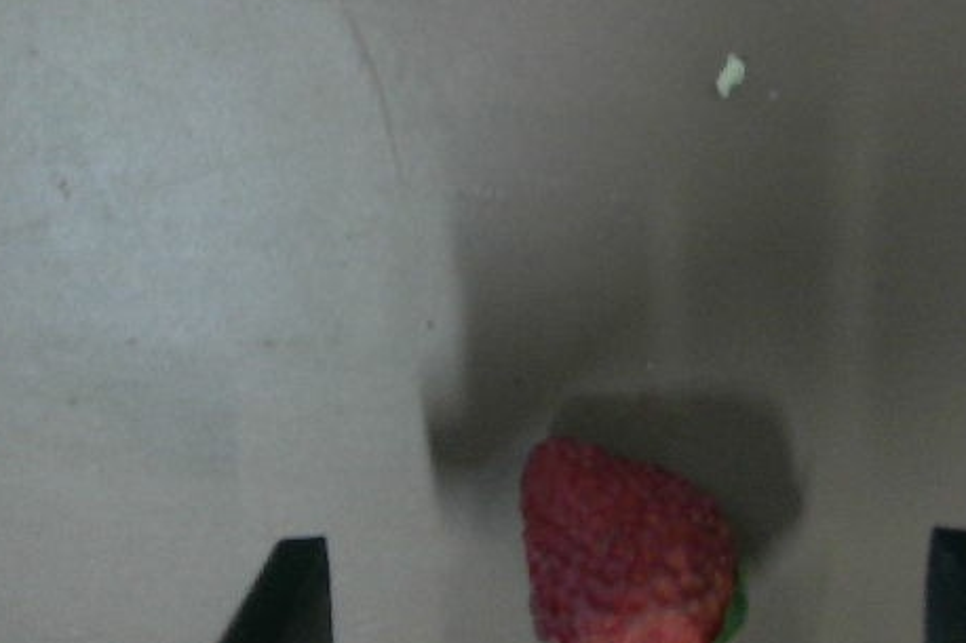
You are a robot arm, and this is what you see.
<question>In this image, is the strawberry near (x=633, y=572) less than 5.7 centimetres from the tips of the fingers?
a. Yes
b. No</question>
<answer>a.</answer>
